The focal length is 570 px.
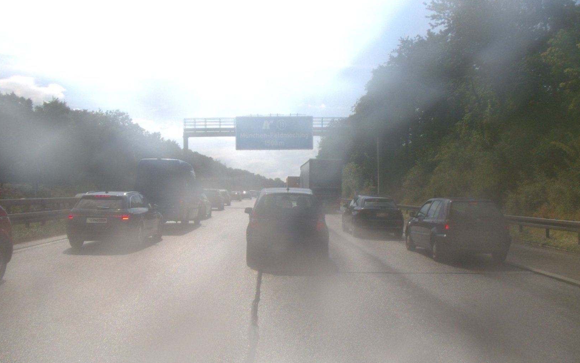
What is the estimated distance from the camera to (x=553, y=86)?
32022 millimetres

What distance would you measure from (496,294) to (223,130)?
52481 mm

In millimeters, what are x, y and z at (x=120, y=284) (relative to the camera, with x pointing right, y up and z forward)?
(-2745, -1589, 9288)

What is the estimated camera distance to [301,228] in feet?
38.4

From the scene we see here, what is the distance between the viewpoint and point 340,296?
8.39 meters

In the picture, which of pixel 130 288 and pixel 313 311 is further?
pixel 130 288

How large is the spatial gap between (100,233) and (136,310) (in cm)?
719

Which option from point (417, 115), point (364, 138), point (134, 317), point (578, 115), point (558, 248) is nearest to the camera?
point (134, 317)

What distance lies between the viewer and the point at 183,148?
59.6m

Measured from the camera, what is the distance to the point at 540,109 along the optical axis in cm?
3165

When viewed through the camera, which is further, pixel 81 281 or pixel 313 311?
pixel 81 281

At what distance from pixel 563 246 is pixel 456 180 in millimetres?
22754

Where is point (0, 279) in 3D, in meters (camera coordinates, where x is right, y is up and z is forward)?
(-4.68, -1.50, 9.29)

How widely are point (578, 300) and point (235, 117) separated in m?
52.5

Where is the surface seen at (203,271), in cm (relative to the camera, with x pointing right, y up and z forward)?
(-167, -164, 1103)

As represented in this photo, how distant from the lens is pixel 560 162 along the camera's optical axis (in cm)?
2818

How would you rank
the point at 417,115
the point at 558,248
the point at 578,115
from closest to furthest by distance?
the point at 558,248 < the point at 578,115 < the point at 417,115

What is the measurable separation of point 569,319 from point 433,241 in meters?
5.65

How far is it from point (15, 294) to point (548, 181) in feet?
80.6

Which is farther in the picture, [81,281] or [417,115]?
[417,115]

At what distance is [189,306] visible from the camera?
7.72 m

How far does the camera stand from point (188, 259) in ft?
41.8

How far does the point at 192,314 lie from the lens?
7139 mm
